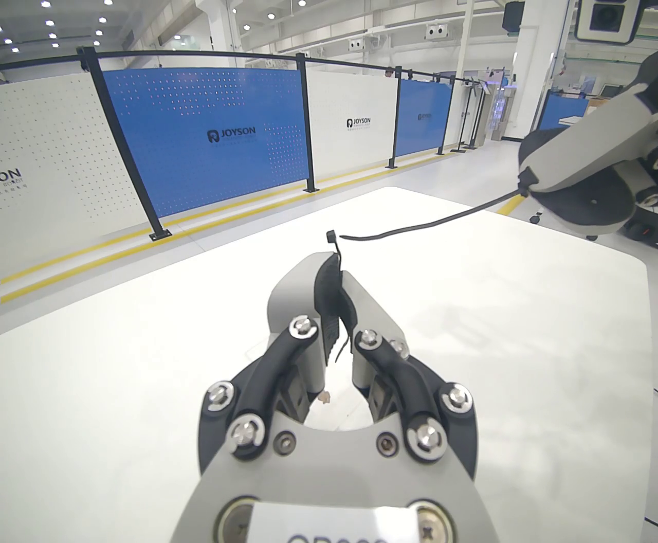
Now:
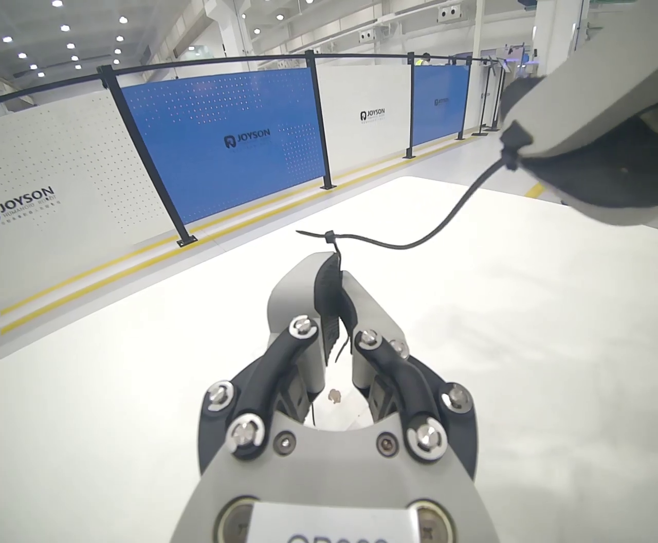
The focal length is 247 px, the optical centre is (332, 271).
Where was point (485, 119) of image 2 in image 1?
[463, 136]
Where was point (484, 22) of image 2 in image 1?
[469, 44]
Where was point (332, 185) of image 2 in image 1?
[315, 188]
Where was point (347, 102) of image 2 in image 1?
[334, 108]
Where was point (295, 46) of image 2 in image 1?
[285, 46]
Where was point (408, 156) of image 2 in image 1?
[390, 166]
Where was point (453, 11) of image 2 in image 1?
[440, 30]
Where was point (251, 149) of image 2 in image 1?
[234, 146]
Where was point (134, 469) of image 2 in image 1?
[117, 466]
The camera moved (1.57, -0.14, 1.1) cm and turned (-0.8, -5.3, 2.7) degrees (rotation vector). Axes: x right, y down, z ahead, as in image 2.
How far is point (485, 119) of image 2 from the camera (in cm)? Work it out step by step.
Same point in image 1: (463, 136)
Lens distortion: too large to triangulate
Estimated depth ≈ 368.3 cm
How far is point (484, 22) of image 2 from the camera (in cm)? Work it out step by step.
Same point in image 1: (469, 44)
Lens distortion: too large to triangulate
Estimated depth ≈ 367.6 cm
